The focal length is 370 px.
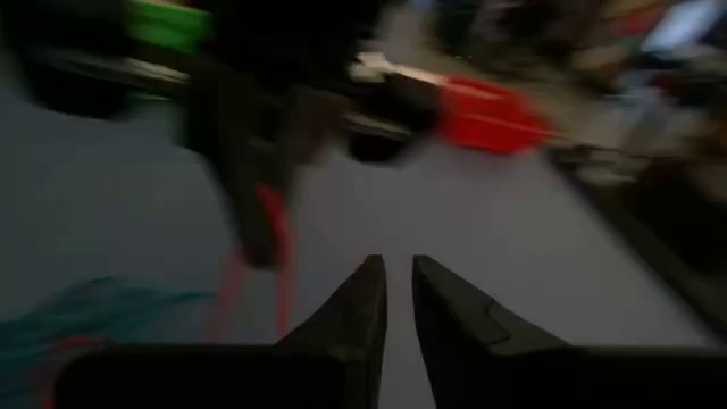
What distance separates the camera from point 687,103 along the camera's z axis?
9.229 ft

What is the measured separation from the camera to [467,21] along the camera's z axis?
13.399 ft

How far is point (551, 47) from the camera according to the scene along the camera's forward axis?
14.628 ft

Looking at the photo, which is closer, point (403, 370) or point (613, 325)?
point (403, 370)

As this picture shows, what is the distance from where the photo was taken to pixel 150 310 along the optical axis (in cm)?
21.7

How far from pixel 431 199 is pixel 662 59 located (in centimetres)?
412.2

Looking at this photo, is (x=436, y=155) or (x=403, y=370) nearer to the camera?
(x=403, y=370)

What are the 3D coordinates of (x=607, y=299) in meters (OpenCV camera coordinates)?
(0.247, 0.095, 0.376)

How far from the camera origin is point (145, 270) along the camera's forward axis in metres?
0.234

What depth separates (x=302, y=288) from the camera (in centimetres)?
26.5

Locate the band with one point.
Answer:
(285, 290)

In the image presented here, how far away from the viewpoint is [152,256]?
0.244 m

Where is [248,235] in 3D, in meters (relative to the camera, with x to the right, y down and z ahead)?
(-0.046, 0.011, 0.144)

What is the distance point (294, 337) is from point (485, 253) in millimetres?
334

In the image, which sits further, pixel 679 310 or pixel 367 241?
pixel 679 310

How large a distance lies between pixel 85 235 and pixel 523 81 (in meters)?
4.701

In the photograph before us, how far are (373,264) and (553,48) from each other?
527.8cm

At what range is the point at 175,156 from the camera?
0.322 metres
